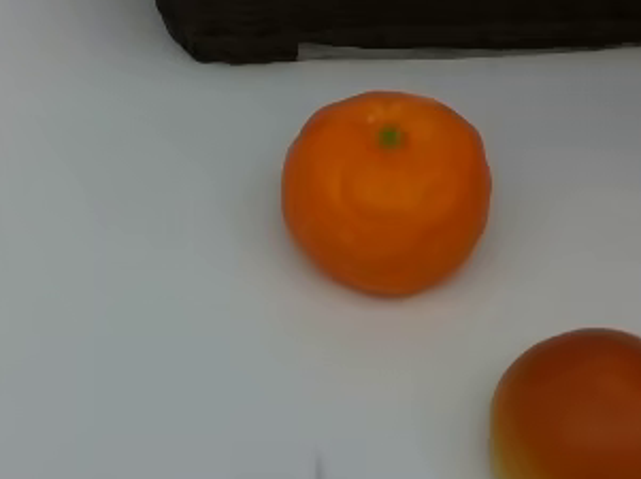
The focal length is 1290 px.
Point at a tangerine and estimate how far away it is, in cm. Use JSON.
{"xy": [388, 190], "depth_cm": 41.2}
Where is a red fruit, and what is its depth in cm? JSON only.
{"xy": [601, 437], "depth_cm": 35.5}
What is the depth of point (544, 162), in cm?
47.5
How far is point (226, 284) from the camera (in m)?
0.44
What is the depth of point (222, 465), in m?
0.40
